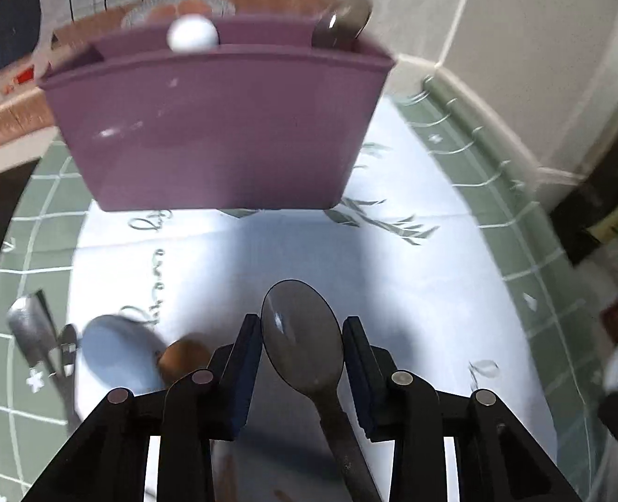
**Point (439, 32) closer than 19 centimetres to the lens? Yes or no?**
No

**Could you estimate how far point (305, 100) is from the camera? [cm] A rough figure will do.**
Close to 12 centimetres.

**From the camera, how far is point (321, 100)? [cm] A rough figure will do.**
Its depth is about 12 centimetres.

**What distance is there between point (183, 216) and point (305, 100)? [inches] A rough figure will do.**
Around 4 inches.

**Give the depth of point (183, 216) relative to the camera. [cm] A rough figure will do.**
Its depth is about 17 centimetres.

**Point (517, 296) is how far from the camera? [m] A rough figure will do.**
Around 0.18 metres.

